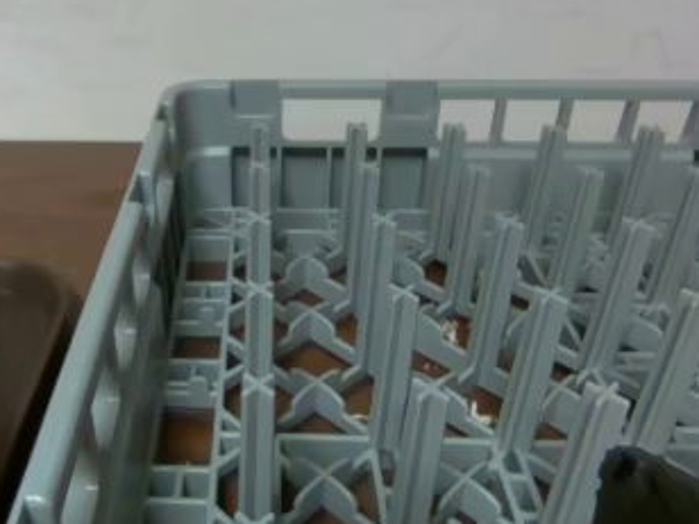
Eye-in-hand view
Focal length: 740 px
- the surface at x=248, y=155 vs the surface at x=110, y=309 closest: The surface at x=110, y=309.
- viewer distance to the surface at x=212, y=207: 48 centimeters.
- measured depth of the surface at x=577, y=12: 58 centimeters.
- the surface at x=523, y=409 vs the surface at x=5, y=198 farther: The surface at x=5, y=198.
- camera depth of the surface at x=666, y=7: 59 centimeters.
